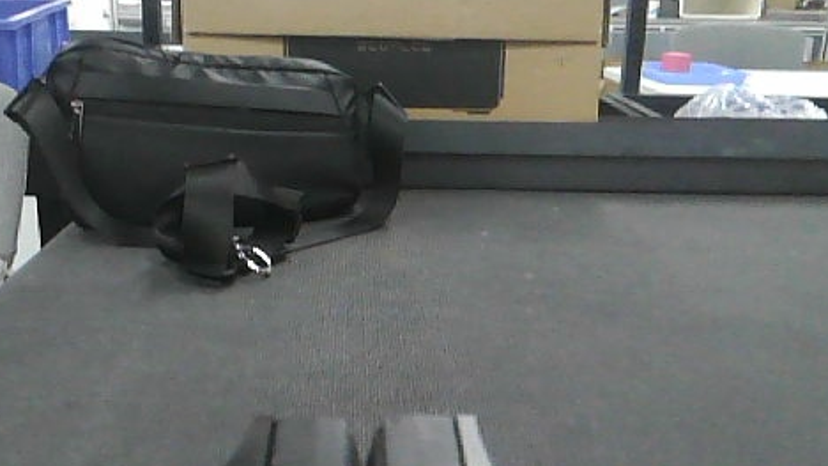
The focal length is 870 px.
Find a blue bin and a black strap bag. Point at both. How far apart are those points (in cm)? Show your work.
Blue bin: pixel (4, 41), depth: about 143.7 cm
Black strap bag: pixel (197, 192), depth: about 66.8 cm
Difference across the image: about 52.4 cm
Depth difference = 143.7 - 66.8 = 76.9 cm
Distance = sqrt(difference across the image^2 + depth difference^2) = sqrt(52.4^2 + 76.9^2) = 93.1 cm
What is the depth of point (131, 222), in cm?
79.4
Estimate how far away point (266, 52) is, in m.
0.93
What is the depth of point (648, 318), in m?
0.61
